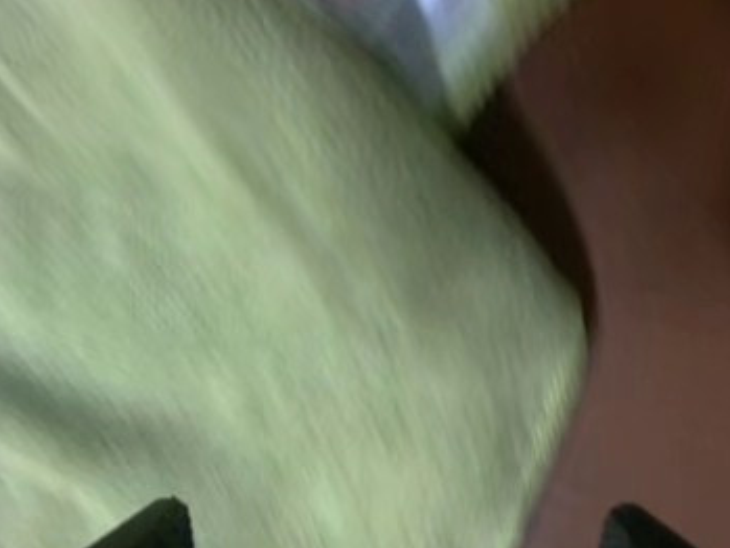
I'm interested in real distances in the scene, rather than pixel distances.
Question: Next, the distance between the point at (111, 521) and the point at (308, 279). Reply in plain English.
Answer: The 3D distance between the point at (111, 521) and the point at (308, 279) comes to 10.3 centimeters.

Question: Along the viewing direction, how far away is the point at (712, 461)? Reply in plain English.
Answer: The point at (712, 461) appears at a camera distance of 13.6 centimeters.

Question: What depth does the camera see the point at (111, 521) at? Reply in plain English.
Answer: The point at (111, 521) is at a depth of 19.3 centimeters.

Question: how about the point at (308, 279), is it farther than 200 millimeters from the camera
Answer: nope

